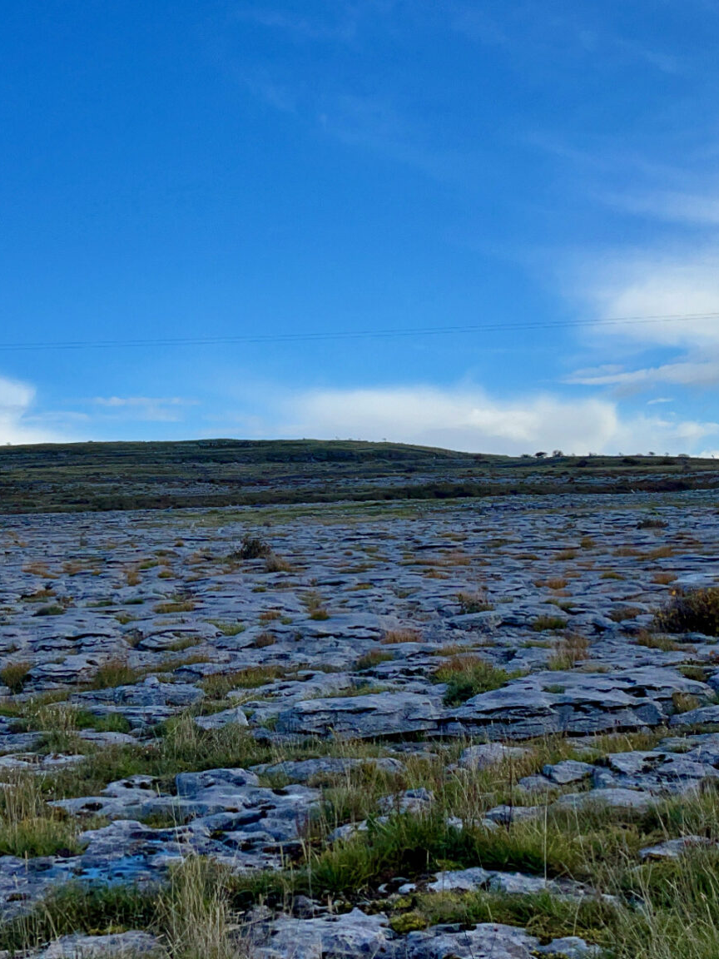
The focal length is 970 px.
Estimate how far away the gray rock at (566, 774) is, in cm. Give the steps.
Endpoints: (543, 776), (595, 766)
True size ≈ 35.6 cm
Size in pixels = √((595 - 543)² + (776 - 766)²) = 53 px
Distance = focal length × true size / size in pixels = 970 × 35.6 / 53 = 651.5 cm
